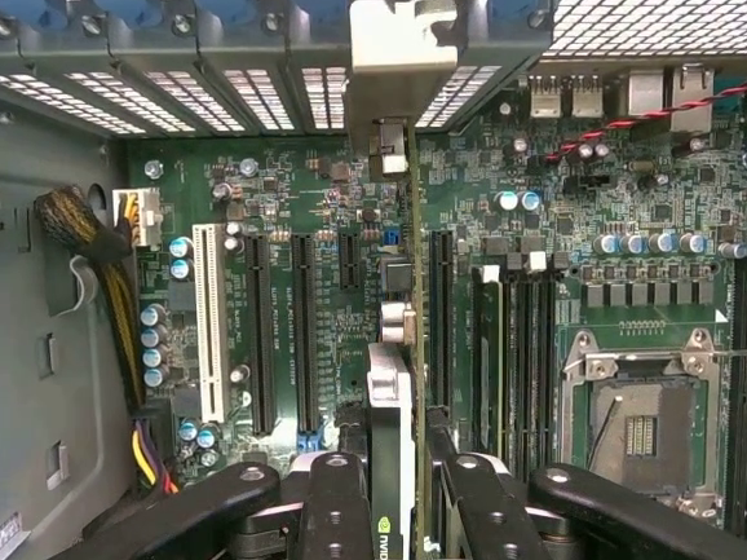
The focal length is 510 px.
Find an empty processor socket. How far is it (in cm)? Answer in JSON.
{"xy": [640, 431], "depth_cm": 23.9}
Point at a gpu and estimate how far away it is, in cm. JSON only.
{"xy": [390, 398], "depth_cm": 13.2}
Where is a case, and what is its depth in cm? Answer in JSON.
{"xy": [26, 340], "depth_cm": 16.0}
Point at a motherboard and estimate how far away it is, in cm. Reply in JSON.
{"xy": [273, 211], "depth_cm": 22.7}
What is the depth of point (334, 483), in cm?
9.8
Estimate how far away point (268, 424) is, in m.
0.231
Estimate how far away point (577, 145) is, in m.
0.219
